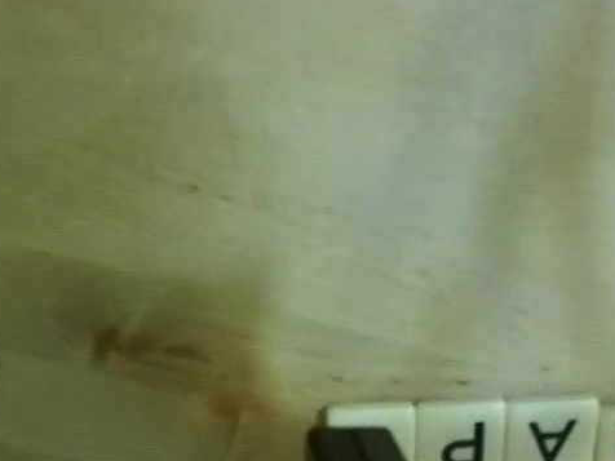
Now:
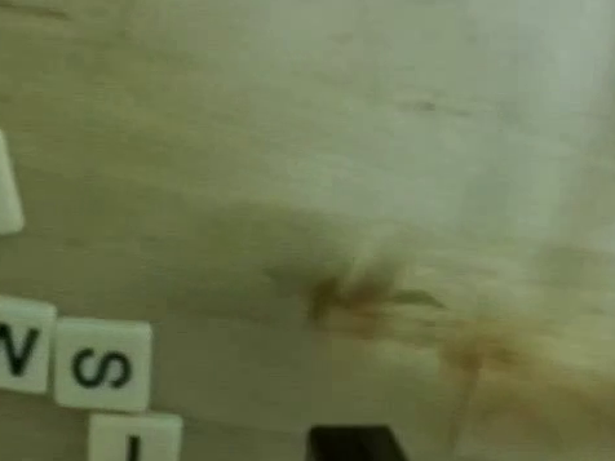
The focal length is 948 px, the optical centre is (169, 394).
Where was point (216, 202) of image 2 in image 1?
[12, 249]
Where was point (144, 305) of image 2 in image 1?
out of view
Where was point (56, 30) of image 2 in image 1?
out of view
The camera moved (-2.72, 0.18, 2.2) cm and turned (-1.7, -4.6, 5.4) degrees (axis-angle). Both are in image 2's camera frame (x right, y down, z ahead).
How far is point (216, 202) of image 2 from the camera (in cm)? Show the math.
In image 1: (12, 249)
Lens distortion: small
With the camera's turn undone = (12, 249) rotated by (1.7, 4.6, -5.4) degrees = (75, 234)
Parallax in x = 75 - 216 = -141 px
Pixels from centre = 75 - 169 = -94 px
Depth = (focal length × move right - pixels from centre × move ahead) / parallax = (948 × (-2.72) - (-94) × 2.2) / (-141) = (-2578.56 - (-206.8)) / (-141) = -2371.76 / (-141) = 16.8 cm
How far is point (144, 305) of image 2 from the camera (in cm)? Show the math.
In image 1: out of view, so can't triangulate
Depth by eye ≈ 17.7 cm
